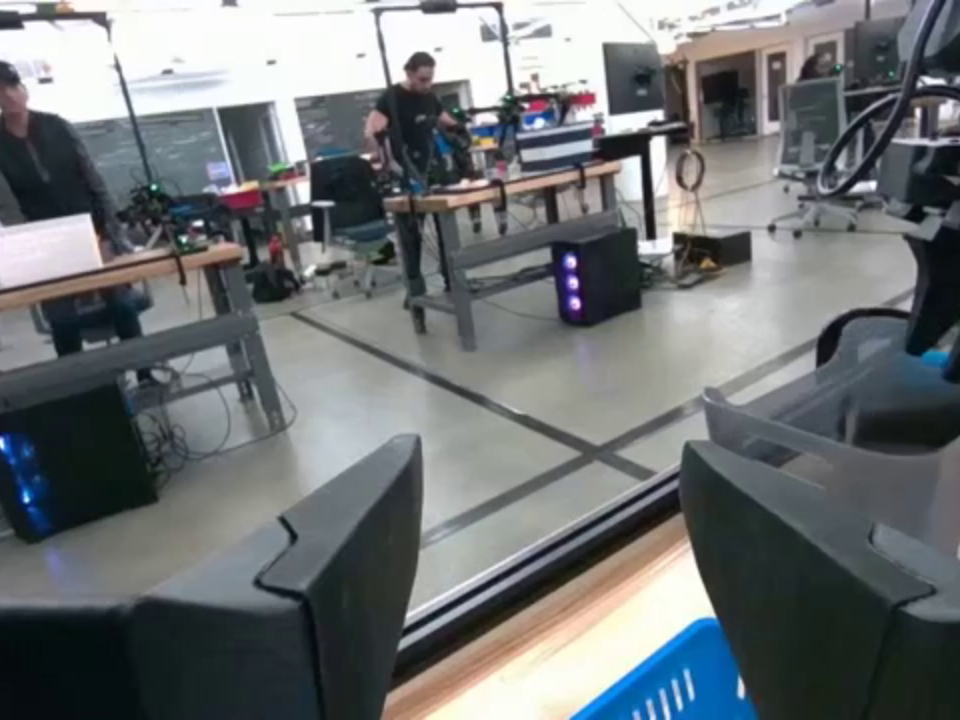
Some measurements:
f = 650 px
Toward which side of the frame must the small blue basket at <683, 687> be moved to get to the grey bin at <927, 463>? Say left or right. right
Assuming the grey bin at <927, 463> stays put, should the small blue basket at <683, 687> be carried down or up in the picture to reach it? up
Would a 0.08 m advance along the gripper axis leave the fingertips short of the level of the grey bin at <927, 463>? Answer yes or no. yes
If we drive the gripper forward 0.2 m, do the fingertips go past the point where they'd be even with the small blue basket at <683, 687>? Answer yes or no. yes
